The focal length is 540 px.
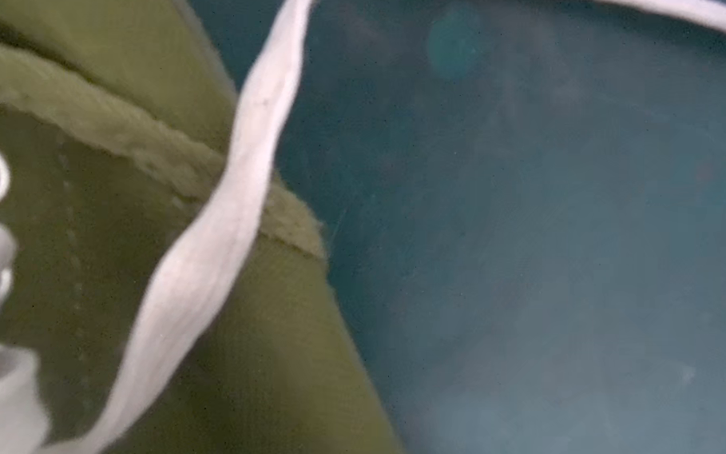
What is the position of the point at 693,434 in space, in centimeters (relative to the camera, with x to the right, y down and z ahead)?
(8.4, 5.1, 15.6)

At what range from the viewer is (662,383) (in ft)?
0.50

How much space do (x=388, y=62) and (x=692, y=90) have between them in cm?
7.2

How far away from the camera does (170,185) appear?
75mm

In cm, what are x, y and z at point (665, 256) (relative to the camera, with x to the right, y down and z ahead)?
(7.1, 0.7, 14.6)

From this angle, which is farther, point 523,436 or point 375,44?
point 523,436

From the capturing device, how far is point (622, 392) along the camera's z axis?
149mm

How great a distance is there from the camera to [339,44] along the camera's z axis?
0.388ft

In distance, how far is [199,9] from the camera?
11.0 centimetres

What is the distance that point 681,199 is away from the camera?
14.4 cm

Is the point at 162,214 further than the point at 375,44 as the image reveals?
No

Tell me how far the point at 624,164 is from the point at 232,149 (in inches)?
3.99

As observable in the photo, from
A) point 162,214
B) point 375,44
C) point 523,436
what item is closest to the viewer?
point 162,214

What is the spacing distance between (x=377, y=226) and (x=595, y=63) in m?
0.06

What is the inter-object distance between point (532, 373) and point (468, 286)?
28 mm

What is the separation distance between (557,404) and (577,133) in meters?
0.06

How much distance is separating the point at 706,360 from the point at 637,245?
36 millimetres

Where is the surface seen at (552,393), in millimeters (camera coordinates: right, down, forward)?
(46, 39, 144)

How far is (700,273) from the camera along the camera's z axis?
0.489 ft

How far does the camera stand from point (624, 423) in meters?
0.15

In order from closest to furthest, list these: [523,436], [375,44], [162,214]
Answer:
[162,214], [375,44], [523,436]

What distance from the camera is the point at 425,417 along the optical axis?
0.14 m
